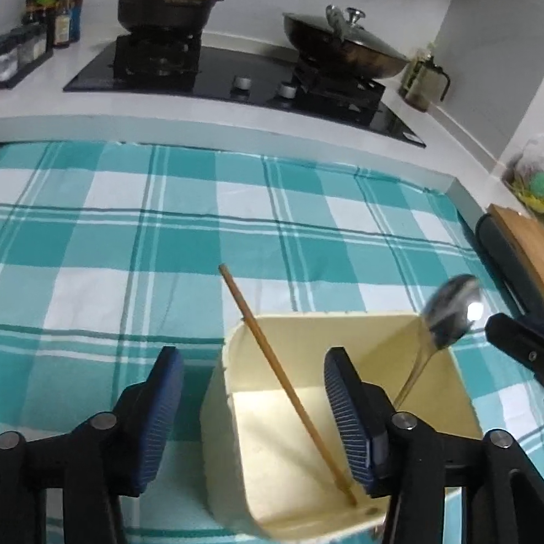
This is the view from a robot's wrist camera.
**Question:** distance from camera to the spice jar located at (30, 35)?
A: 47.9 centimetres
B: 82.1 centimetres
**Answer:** A

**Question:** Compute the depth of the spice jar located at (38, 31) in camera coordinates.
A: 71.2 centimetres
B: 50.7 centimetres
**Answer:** B

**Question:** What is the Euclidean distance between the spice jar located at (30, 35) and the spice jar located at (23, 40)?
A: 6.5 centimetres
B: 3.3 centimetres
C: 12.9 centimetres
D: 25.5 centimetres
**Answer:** B

